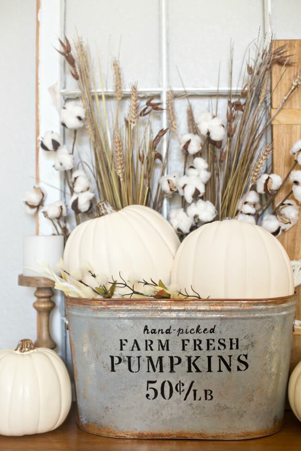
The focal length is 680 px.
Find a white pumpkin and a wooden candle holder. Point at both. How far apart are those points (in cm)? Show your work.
White pumpkin: at (233, 262), depth: about 122.7 cm
Wooden candle holder: at (41, 307), depth: about 149.5 cm
Gap in the image plane: about 40.4 cm
Depth gap = 149.5 - 122.7 = 26.8 cm
Distance = sqrt(gap in the image plane^2 + depth gap^2) = sqrt(40.4^2 + 26.8^2) = 48.5 cm
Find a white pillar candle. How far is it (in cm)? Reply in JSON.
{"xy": [41, 252], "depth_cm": 144.8}
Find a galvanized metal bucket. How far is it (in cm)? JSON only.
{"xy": [181, 366], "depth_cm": 121.9}
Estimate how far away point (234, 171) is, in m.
1.500
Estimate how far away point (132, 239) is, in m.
1.293
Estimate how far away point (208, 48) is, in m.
1.595
